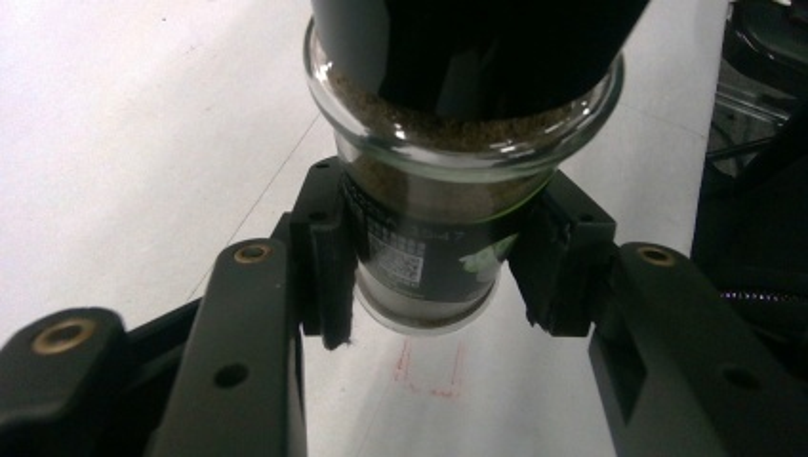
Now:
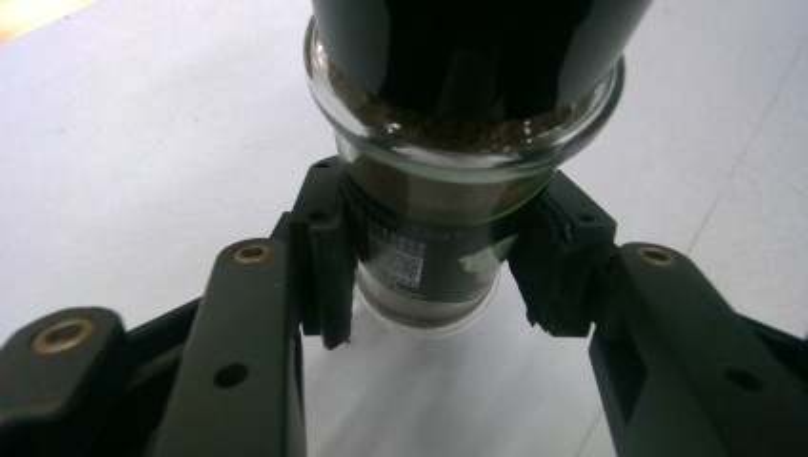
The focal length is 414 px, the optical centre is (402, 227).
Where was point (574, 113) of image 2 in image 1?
on the gripper
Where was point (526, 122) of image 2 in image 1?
on the gripper
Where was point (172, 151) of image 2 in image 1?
out of view
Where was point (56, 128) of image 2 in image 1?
out of view
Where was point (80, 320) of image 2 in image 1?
on the gripper
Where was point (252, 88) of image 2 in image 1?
out of view
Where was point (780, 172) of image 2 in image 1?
hidden
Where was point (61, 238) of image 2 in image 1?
out of view
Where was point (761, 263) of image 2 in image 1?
hidden
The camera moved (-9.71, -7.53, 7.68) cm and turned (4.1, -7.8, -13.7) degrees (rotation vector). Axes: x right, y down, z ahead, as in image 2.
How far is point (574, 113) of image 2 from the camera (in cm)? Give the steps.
Match in image 1: it moves with the camera, so can't triangulate
Depth by eye ≈ 6.3 cm
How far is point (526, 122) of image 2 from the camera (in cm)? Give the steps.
Match in image 1: it moves with the camera, so can't triangulate
Depth by eye ≈ 6.0 cm
